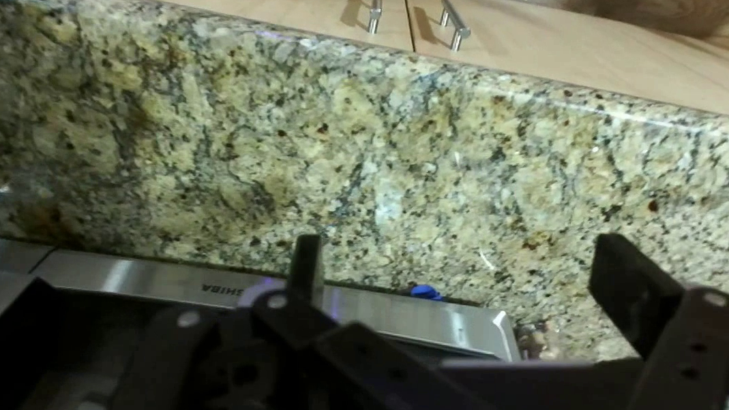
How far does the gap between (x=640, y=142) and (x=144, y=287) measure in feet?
1.278

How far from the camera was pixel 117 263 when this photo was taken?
15.83 inches

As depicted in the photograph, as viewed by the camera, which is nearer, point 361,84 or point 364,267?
point 361,84

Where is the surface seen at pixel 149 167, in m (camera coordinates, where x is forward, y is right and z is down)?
(0.395, -0.170, -0.030)

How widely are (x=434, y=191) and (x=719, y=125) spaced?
0.701ft

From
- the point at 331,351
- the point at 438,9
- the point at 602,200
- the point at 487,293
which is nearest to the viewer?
the point at 331,351

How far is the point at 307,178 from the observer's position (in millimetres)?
396

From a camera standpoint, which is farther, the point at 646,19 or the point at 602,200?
the point at 646,19

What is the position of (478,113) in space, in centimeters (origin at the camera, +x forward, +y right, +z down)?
(36.5, 8.3, -6.7)

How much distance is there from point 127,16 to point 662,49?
0.819 meters

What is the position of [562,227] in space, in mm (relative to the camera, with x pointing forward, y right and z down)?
(414, 164, 19)

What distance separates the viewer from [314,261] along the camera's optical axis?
13.7 centimetres

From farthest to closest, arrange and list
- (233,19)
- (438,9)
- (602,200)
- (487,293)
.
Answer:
1. (438,9)
2. (487,293)
3. (602,200)
4. (233,19)

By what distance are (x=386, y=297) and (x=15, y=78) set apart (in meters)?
0.321

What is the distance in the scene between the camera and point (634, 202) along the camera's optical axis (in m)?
0.399

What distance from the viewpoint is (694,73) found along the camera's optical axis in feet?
2.226

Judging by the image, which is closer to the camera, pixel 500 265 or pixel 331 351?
pixel 331 351

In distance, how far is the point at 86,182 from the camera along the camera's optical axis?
40.4 centimetres

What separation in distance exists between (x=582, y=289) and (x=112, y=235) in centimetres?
41.5

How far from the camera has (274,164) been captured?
39.1 cm

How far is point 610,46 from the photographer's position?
75.4cm

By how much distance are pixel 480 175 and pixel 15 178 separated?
0.372 metres

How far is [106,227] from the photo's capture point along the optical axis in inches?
16.75
